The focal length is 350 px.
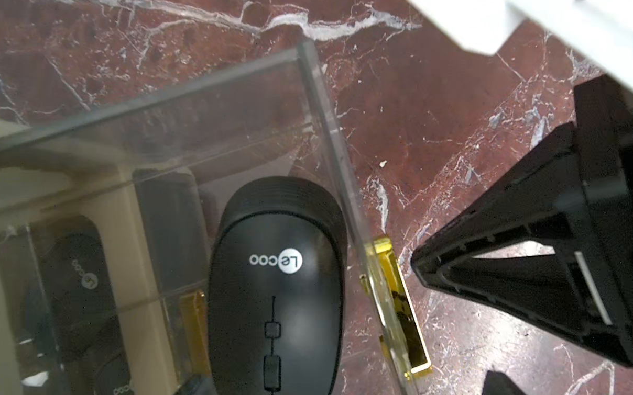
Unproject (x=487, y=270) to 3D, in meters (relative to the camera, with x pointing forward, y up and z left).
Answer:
(0.141, -0.028, -0.071)

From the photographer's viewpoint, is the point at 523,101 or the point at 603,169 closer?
the point at 603,169

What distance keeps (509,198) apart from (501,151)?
5.88 inches

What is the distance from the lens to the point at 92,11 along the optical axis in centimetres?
28.4

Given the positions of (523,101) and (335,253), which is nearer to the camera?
(335,253)

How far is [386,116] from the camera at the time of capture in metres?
0.25

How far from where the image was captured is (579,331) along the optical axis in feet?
0.37

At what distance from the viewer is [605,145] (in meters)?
0.09

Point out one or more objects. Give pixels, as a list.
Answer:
- open clear-acrylic drawer (225,103)

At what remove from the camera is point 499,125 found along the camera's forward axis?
243 mm

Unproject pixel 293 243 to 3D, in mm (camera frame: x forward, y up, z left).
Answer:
(140, -17, 8)

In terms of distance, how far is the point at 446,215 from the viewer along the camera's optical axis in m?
0.25

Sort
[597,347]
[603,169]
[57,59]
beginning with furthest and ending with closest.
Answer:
[57,59], [597,347], [603,169]

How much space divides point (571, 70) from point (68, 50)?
1.240 ft

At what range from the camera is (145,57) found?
10.94 inches

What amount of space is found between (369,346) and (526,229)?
17.8 cm

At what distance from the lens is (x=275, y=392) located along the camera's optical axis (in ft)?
0.47

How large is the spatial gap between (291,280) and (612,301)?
0.10m
